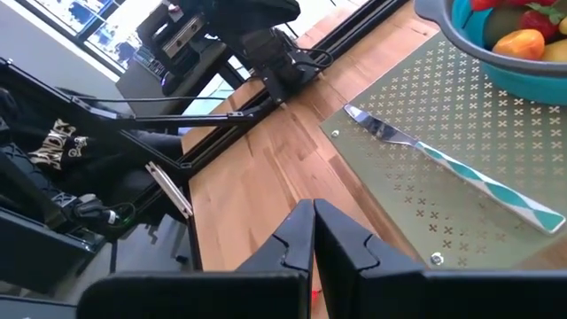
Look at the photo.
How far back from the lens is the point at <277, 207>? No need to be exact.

0.5 metres

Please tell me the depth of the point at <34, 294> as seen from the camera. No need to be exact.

2.3 metres

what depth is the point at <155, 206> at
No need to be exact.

0.7 metres

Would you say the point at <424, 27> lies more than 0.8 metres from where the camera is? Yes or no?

no

